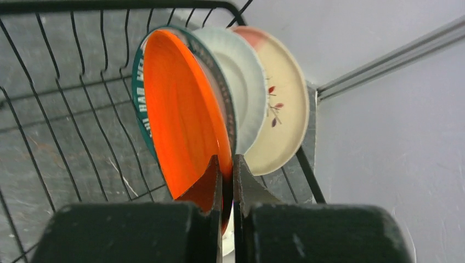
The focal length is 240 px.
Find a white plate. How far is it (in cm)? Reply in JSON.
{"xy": [234, 54], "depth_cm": 28.7}
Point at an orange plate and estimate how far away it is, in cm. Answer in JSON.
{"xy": [189, 133], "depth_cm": 19.3}
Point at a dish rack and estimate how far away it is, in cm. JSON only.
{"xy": [76, 159], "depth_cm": 31.5}
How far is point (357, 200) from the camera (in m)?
0.46
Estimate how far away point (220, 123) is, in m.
0.12
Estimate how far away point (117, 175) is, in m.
0.33
